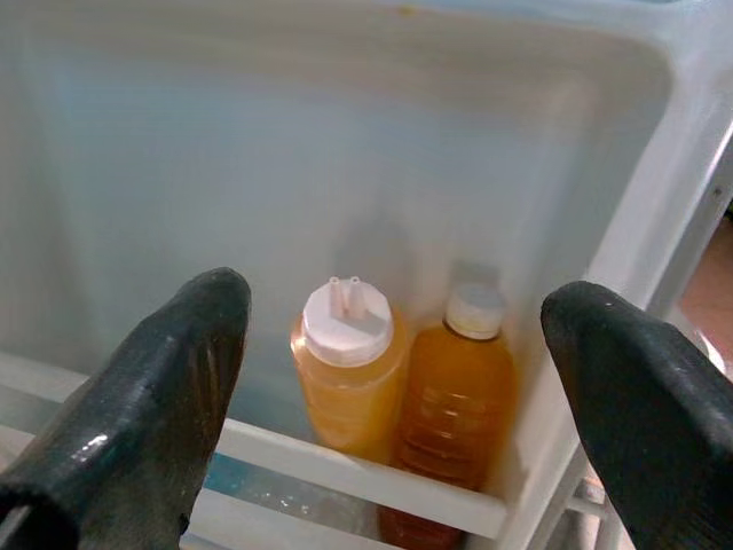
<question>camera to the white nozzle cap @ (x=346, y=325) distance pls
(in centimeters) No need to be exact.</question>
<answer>around 20 cm</answer>
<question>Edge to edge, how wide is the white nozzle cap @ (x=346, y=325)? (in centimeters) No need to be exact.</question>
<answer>around 4 cm</answer>
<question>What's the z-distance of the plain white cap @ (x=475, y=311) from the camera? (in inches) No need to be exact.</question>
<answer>around 9 in</answer>
